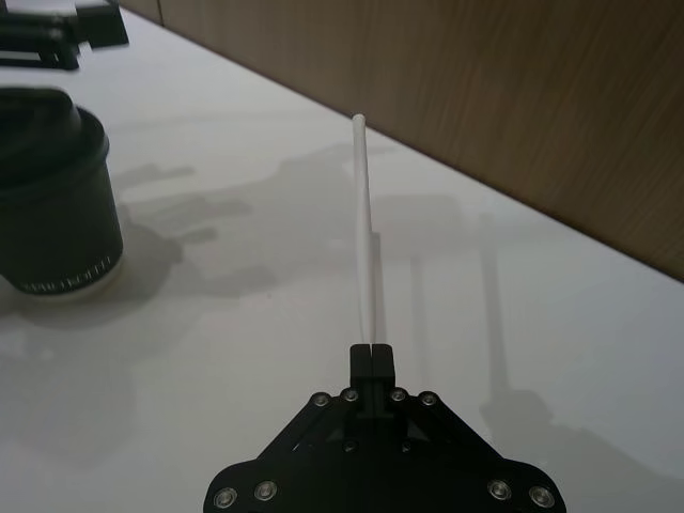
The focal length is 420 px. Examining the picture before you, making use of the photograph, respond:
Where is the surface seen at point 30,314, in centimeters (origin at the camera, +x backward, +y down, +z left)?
(-25.6, 3.6, 19.3)

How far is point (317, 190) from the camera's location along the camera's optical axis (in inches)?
14.49

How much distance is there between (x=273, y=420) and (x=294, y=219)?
163 mm

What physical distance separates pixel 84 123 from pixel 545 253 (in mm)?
332

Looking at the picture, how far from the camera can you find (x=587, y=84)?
0.30 metres

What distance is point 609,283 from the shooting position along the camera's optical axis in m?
0.33

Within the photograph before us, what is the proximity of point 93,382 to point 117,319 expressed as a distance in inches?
1.68

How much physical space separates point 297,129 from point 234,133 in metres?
0.06

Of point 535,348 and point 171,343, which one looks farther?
point 535,348

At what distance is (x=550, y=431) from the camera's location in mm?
242

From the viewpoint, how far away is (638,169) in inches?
12.21

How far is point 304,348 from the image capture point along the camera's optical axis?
0.26m

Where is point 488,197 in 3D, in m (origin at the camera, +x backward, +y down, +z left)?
(-0.385, -0.055, -0.133)

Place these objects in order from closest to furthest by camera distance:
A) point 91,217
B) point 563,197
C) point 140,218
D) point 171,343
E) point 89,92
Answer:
point 91,217
point 171,343
point 140,218
point 563,197
point 89,92

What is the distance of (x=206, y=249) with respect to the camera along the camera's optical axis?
0.31 m

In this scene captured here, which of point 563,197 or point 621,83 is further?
point 563,197

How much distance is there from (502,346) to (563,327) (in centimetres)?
5.3

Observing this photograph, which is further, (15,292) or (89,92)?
(89,92)

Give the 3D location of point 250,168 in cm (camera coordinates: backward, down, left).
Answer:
(-38.0, -8.0, 8.4)

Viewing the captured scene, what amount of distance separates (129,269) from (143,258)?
0.042 ft

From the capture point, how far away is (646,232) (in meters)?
0.33

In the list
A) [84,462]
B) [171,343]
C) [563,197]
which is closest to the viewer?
[84,462]

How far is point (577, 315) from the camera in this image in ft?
0.99
